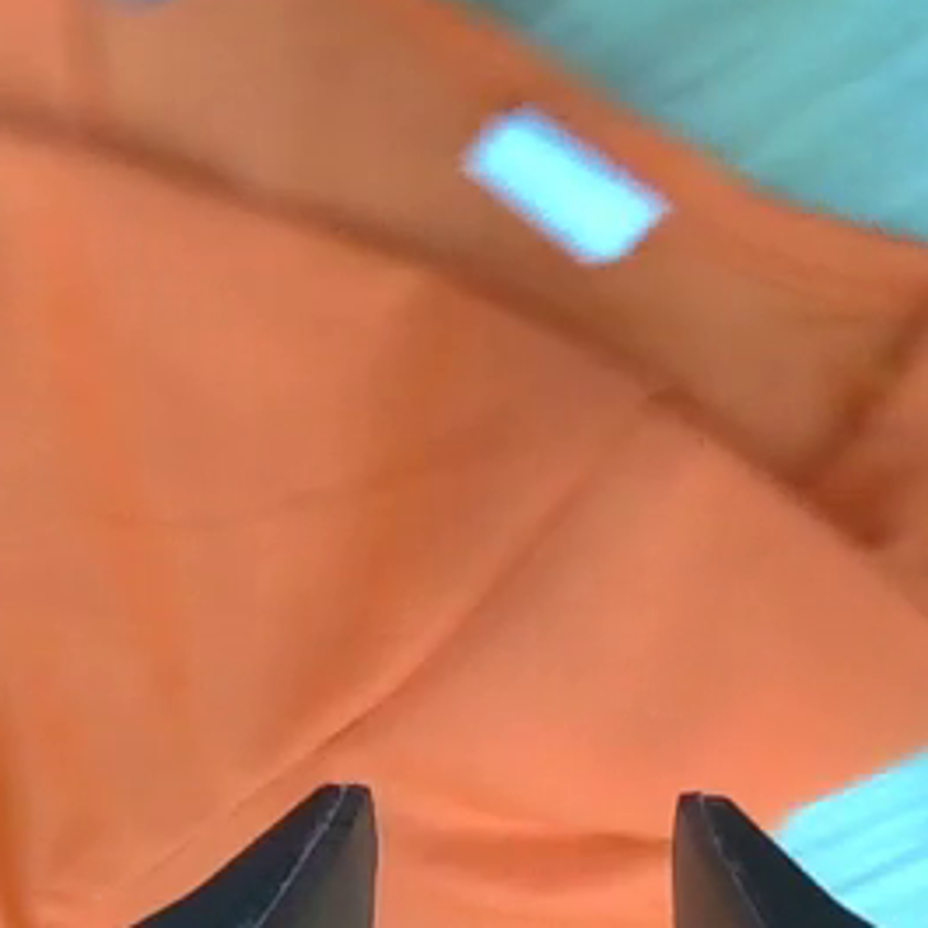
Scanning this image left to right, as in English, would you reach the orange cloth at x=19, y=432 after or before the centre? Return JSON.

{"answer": "before"}

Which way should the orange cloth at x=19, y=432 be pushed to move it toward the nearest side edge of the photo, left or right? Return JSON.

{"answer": "left"}

